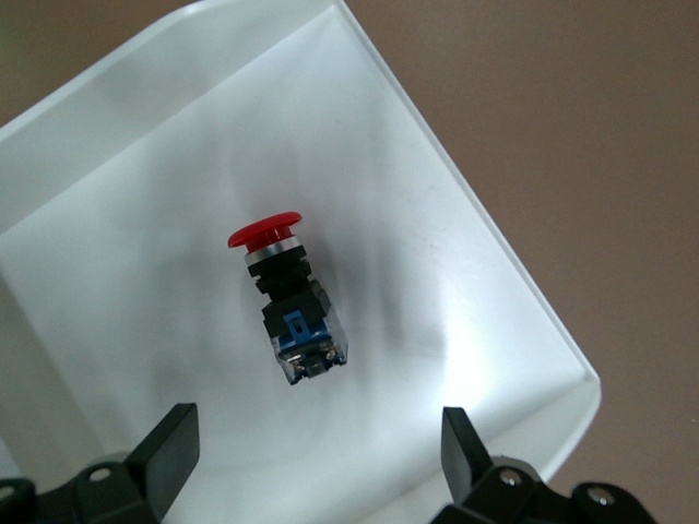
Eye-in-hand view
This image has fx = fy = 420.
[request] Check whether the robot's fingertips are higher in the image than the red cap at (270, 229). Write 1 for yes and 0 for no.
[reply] 0
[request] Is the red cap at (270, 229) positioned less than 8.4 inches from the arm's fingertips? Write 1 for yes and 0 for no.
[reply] 1
